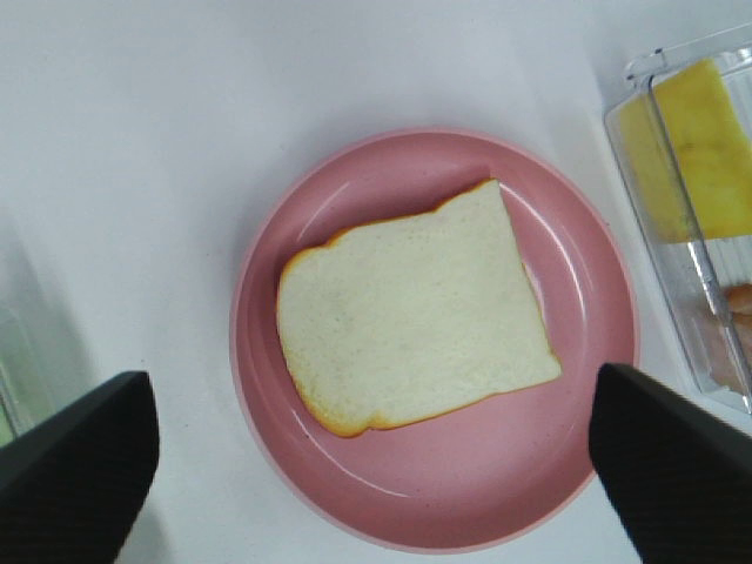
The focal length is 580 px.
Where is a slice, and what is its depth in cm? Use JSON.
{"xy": [408, 317], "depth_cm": 28.8}
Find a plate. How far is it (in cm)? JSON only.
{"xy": [465, 478], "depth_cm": 30.9}
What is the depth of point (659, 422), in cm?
9.7
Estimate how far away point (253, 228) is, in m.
0.307
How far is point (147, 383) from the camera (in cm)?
11.4
